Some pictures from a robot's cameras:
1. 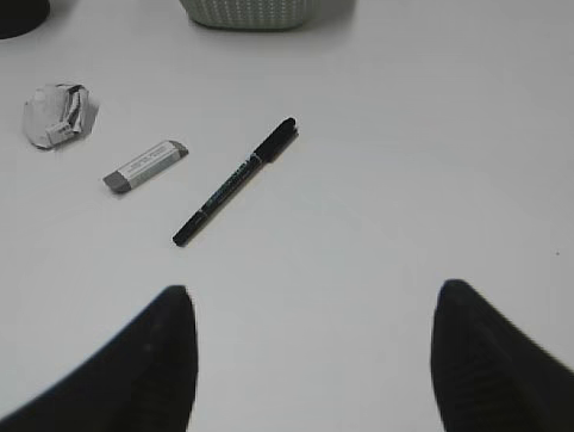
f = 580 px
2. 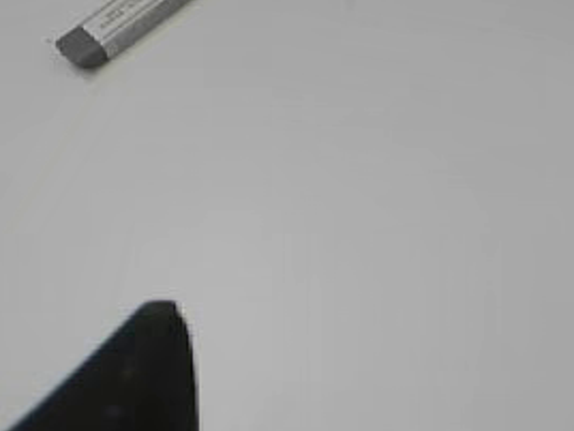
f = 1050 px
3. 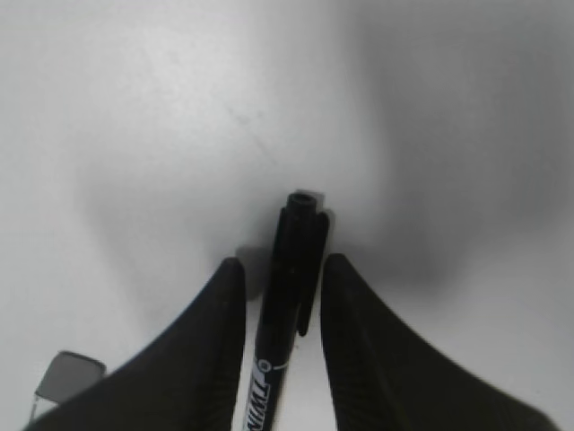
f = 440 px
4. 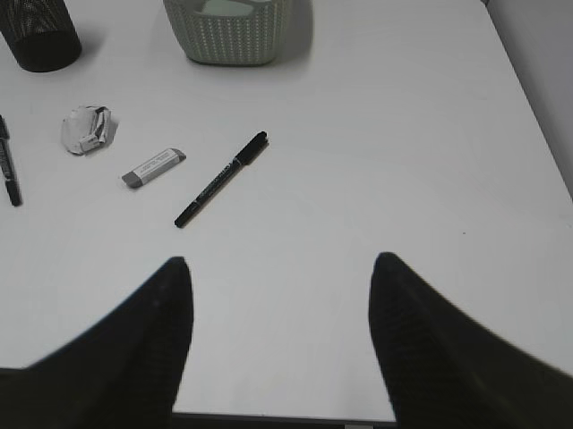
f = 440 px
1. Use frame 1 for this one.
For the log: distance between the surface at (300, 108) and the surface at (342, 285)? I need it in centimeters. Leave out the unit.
16.9
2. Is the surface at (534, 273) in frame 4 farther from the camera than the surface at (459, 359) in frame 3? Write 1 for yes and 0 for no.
1
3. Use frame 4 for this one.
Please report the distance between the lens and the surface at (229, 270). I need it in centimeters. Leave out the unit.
37.3
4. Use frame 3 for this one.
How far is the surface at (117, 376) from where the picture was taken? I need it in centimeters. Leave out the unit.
6.9
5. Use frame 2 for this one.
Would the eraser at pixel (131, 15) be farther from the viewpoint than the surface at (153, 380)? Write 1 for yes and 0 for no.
1
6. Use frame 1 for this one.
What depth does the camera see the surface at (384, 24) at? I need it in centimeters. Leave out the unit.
54.4
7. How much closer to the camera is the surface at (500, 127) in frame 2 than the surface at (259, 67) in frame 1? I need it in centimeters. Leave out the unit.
13.3
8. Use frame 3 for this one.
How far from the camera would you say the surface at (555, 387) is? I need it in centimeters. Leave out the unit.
13.7
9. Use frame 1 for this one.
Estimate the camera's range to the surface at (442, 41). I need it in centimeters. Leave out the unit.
52.8
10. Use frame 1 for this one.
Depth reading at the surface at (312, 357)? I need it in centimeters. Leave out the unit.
35.4
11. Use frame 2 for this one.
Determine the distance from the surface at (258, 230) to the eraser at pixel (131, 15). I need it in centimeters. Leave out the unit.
10.3
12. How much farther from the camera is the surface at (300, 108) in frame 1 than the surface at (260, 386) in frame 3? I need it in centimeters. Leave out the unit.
35.5
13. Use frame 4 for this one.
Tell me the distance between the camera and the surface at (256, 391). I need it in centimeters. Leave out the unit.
31.5
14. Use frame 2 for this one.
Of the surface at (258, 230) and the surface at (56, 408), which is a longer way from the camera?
surface at (258, 230)
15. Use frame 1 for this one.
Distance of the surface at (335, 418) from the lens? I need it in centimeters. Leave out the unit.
33.2
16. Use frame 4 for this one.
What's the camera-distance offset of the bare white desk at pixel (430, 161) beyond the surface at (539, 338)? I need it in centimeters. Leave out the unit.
10.9
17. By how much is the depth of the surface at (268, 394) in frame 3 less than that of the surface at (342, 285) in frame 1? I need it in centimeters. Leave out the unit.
25.5
